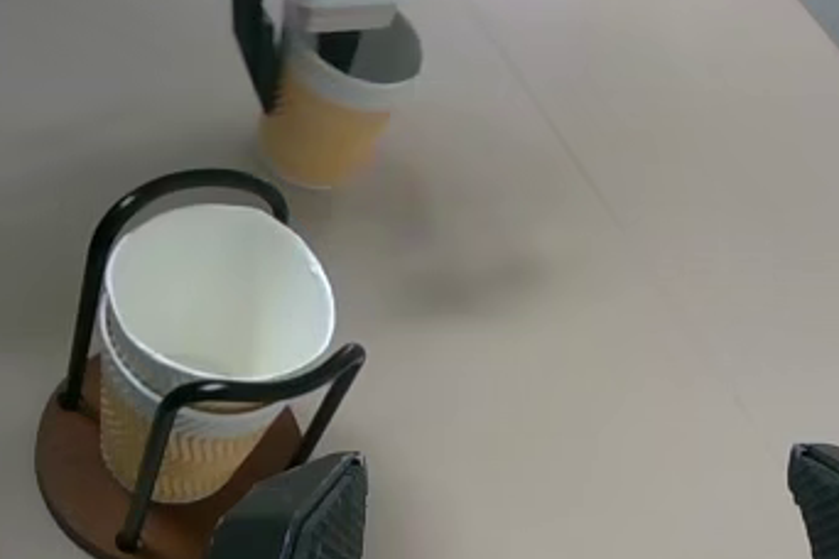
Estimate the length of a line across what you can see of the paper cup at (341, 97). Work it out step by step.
True size ≈ 5.2 cm
Edges: (280, 80), (391, 111)
Size in pixels = sqrt((391 - 280)^2 + (111 - 80)^2) = 115 px
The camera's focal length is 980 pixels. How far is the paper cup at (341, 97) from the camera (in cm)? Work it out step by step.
Depth = focal length * true size / size in pixels = 980 * 5.2 / 115 = 44.3 cm
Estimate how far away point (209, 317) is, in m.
0.34
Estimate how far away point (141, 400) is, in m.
0.31
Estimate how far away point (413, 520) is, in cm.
42.3
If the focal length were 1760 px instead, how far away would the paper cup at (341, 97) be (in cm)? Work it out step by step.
Depth = focal length * true size / size in pixels = 1760 * 5.2 / 115 = 79.6 cm
